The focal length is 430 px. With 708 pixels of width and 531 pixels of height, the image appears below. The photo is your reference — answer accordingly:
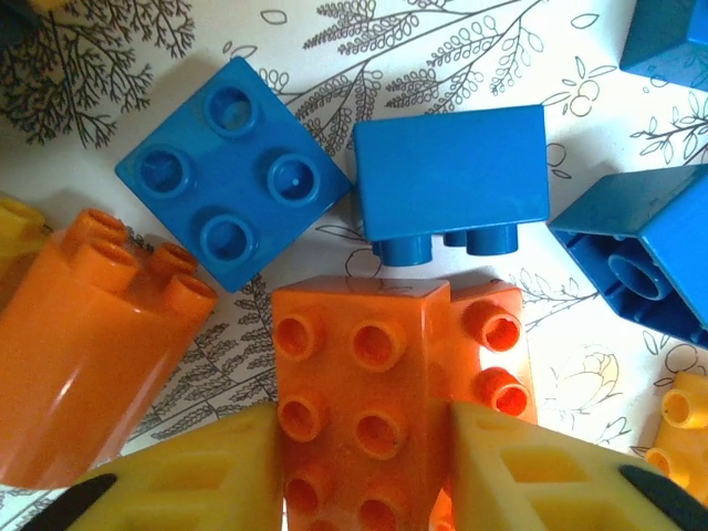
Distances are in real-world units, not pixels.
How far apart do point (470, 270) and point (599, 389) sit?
0.05 m

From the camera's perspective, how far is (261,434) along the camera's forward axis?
7.7 centimetres

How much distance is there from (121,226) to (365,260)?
52 millimetres

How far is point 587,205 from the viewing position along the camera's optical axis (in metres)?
0.10

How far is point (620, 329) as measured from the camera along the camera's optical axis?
0.359 feet

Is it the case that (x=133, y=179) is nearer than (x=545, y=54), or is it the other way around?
(x=133, y=179)

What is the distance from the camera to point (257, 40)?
9.4cm

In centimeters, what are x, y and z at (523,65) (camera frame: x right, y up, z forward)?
(3.8, 4.6, 9.9)

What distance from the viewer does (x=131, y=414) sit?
0.264ft

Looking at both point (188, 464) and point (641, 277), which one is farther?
point (641, 277)

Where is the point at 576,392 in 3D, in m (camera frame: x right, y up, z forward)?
(0.057, -0.033, 0.111)

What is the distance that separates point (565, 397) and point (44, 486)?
0.12 meters

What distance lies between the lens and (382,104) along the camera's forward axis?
98 millimetres

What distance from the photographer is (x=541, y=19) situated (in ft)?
0.32

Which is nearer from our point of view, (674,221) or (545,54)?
(674,221)

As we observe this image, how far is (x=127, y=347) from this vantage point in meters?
0.07
